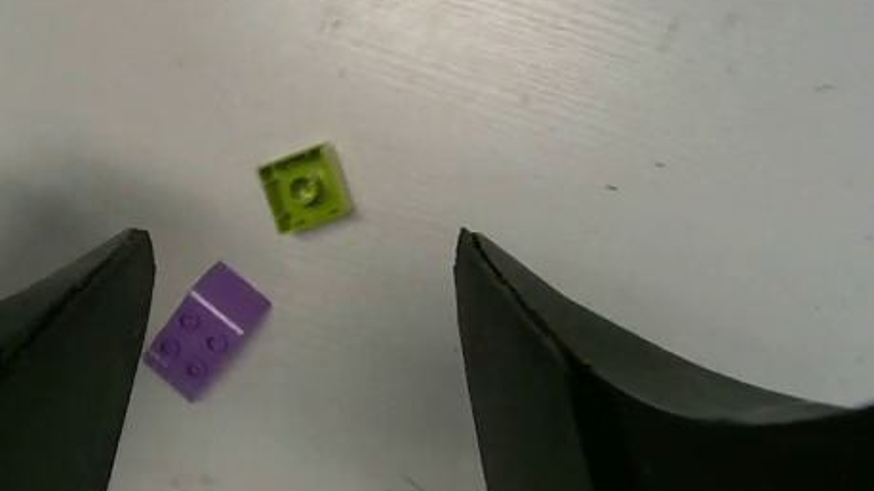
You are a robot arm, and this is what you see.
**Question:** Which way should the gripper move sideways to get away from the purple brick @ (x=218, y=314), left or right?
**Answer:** right

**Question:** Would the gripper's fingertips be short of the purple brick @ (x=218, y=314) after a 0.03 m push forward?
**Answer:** yes

